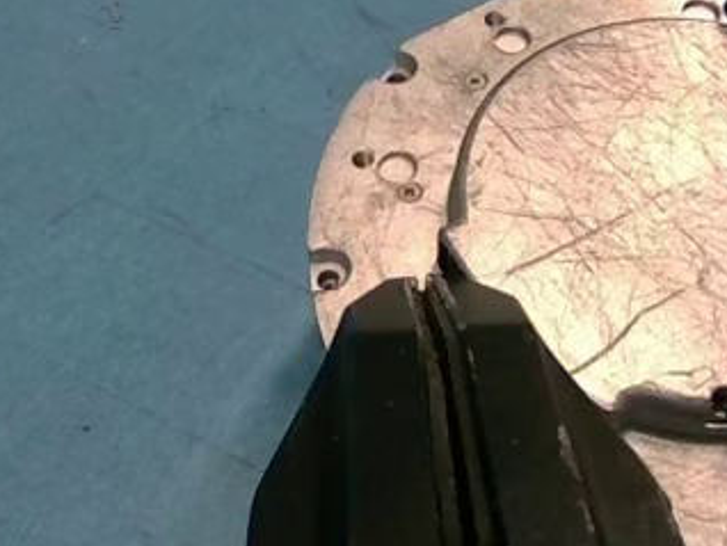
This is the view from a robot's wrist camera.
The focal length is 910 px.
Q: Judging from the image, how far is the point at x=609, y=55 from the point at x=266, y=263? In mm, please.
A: 67
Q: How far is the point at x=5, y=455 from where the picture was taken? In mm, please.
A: 132
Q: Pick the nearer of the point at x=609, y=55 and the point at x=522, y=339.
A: point at x=522, y=339
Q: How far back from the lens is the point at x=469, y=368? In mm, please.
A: 80
